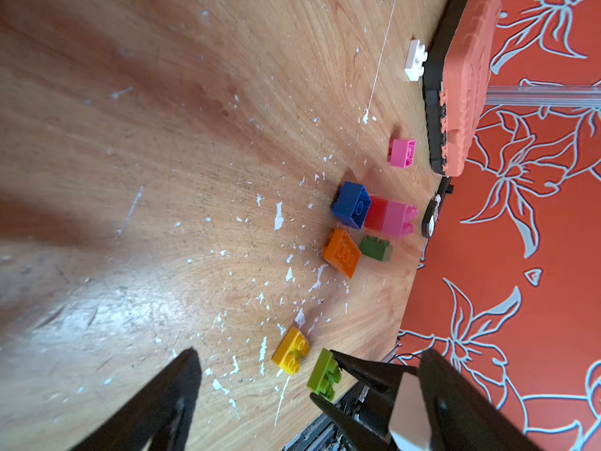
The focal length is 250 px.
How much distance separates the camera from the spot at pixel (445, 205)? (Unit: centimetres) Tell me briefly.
The depth is 75.2 cm.
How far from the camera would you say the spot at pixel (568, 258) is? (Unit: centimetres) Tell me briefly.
That's 59.1 cm.
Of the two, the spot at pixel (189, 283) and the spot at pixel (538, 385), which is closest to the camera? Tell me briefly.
The spot at pixel (189, 283) is in front.
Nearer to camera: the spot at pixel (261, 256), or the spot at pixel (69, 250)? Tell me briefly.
The closer one is the spot at pixel (69, 250).
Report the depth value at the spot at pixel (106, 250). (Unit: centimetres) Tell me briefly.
About 10.6 cm.
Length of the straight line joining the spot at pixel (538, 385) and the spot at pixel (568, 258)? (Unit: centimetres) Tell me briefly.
That's roughly 29.4 cm.
